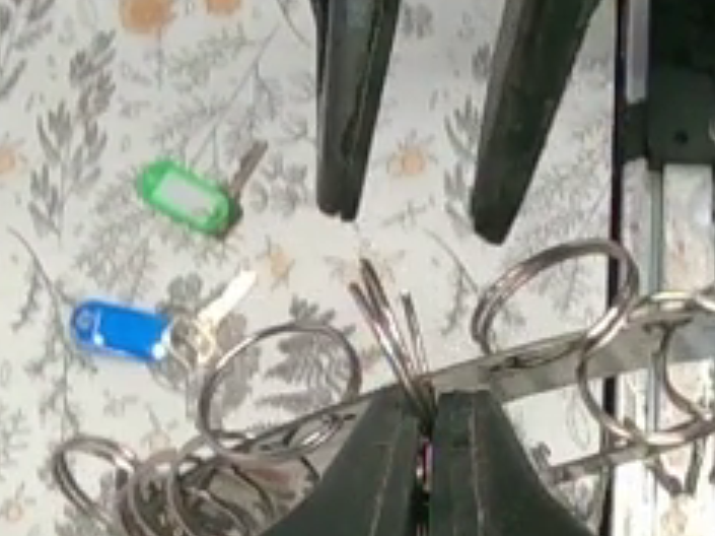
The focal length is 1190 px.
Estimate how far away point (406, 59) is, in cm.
57.8
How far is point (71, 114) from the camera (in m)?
0.58
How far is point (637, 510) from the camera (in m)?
0.51
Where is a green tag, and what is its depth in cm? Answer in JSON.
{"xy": [174, 193], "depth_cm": 56.4}
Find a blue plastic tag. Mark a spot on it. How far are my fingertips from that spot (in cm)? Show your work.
Where the fingertips would meet: at (418, 411), depth: about 14.9 cm
Blue plastic tag: at (120, 330), depth: about 53.9 cm
Ahead = object depth - fingertip depth = 53.9 - 14.9 = 39.0 cm
Right of the fingertips: about -14.6 cm
Down from the fingertips: about 1.2 cm
Straight-line distance = sqrt(ahead^2 + right^2 + down^2) = sqrt(39.0^2 + (-14.6)^2 + 1.2^2) = 41.7 cm
